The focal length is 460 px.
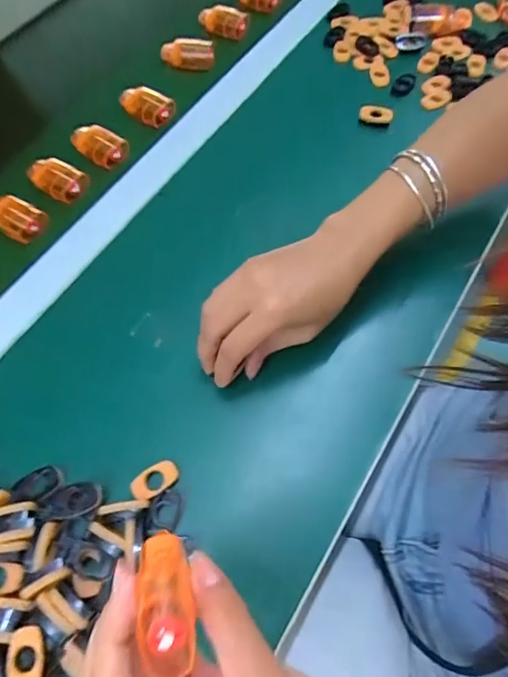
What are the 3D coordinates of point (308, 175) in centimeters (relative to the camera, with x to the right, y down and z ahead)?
(7.1, -21.2, 59.7)

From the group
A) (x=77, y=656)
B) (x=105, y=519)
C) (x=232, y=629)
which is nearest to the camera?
(x=232, y=629)

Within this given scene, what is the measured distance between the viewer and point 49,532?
1.001 ft

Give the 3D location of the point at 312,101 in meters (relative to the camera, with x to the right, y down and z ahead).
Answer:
(0.065, -0.263, 0.507)

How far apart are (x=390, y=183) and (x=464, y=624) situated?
1.060 feet

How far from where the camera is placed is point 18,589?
29.5cm

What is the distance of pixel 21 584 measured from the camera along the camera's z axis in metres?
0.29

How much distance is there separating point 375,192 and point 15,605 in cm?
36.3

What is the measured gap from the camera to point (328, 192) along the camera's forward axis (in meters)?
0.61

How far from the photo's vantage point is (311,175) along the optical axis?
596 millimetres

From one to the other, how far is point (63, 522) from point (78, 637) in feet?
0.23

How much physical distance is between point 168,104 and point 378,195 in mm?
279

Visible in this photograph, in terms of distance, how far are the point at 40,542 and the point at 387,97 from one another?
53.0cm

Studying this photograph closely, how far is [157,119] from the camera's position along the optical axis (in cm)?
48.5

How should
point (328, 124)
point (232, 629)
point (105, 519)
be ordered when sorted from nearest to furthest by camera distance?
1. point (232, 629)
2. point (105, 519)
3. point (328, 124)

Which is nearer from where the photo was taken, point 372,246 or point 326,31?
point 372,246

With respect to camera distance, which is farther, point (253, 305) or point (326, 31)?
point (326, 31)

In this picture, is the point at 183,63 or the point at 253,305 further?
the point at 183,63

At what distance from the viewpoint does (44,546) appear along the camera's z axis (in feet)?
0.99

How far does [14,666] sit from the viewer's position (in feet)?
0.88

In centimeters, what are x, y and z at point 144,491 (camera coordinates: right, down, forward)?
(-7.6, 10.6, 31.6)

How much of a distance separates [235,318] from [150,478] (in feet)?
0.43

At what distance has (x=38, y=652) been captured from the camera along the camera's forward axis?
271mm
